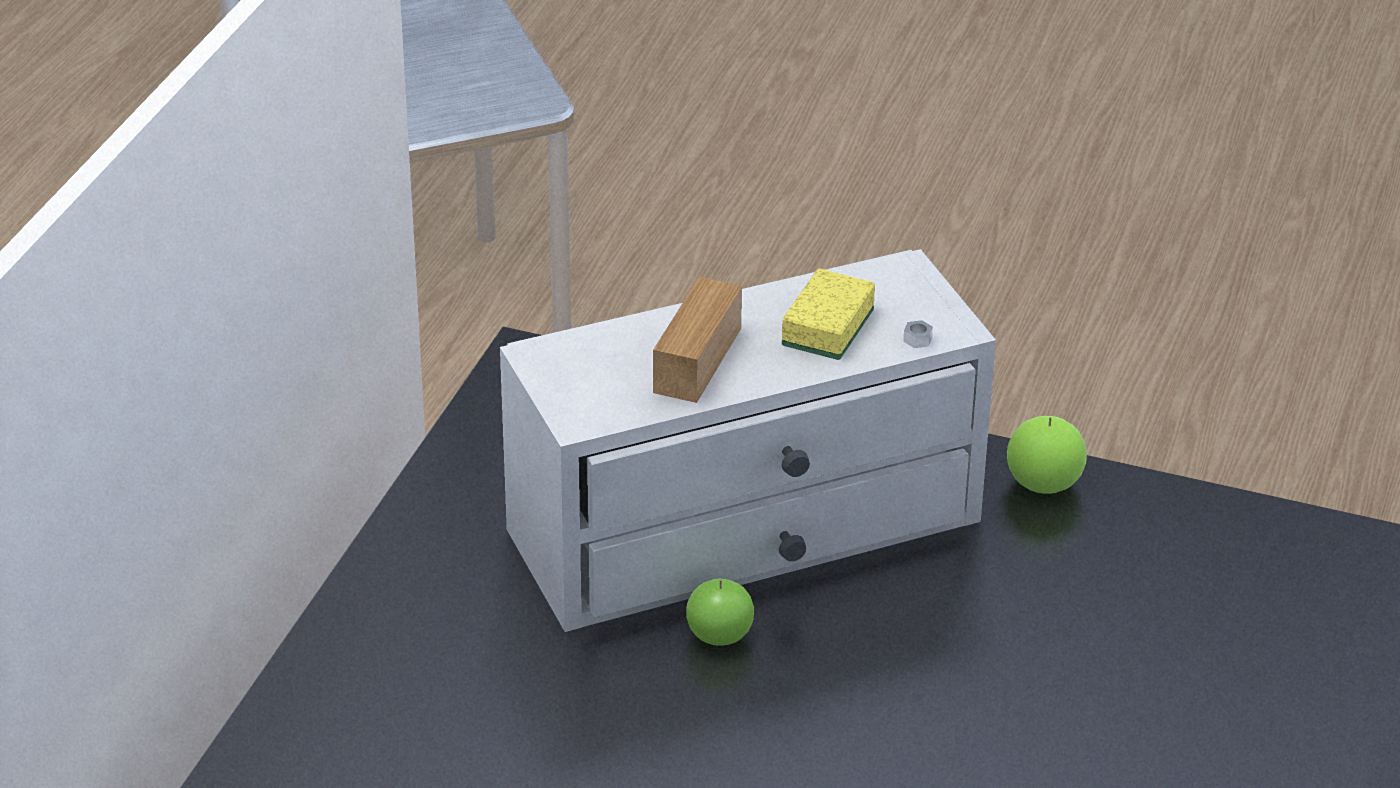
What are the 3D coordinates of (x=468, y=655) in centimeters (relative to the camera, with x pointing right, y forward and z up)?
(-22.4, 295.0, -25.3)

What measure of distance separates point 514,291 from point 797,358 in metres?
1.874

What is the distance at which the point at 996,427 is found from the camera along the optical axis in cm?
451.6

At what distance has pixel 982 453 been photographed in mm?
3064

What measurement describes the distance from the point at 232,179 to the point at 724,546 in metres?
0.593

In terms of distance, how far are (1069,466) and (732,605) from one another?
41.4cm

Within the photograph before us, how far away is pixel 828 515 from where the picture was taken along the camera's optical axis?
3.012m

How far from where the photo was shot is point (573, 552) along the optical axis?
9.588ft

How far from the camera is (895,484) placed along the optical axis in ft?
9.922

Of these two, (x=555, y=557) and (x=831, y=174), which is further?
(x=831, y=174)

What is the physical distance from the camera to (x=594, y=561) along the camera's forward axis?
115.12 inches

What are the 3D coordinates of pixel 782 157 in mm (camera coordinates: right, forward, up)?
(138, 5101, 396)

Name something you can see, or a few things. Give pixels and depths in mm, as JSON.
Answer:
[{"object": "sponge", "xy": [828, 314], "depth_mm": 2956}]

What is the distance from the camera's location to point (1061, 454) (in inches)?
122.41

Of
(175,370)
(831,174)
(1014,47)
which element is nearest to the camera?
(175,370)

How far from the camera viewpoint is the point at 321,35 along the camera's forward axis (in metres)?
3.015

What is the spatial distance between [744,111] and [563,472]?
2.430 metres

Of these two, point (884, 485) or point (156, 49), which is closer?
point (884, 485)
